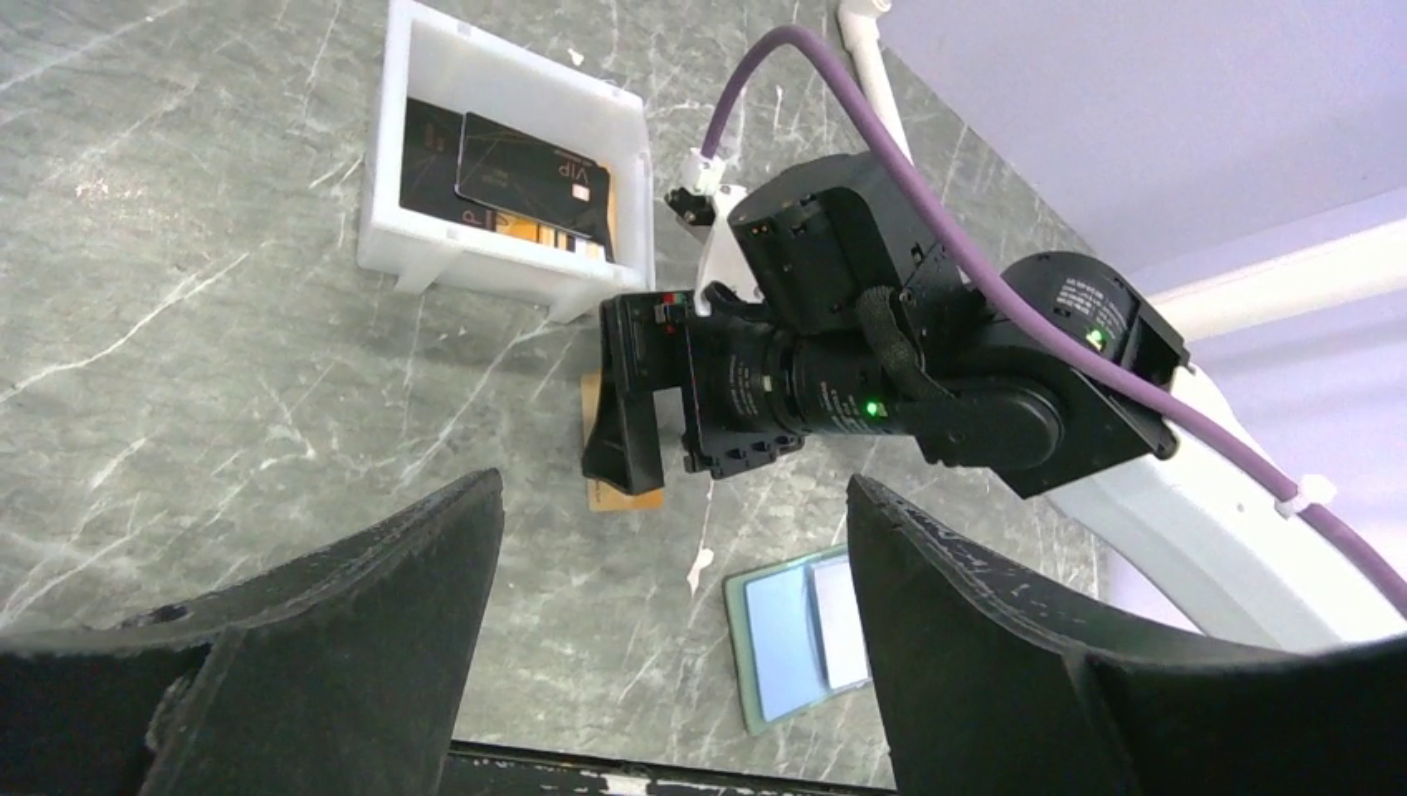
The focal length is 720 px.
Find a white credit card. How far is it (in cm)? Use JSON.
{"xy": [833, 587], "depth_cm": 53.0}
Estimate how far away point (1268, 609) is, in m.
0.261
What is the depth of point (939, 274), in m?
0.279
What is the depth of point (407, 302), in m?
0.391
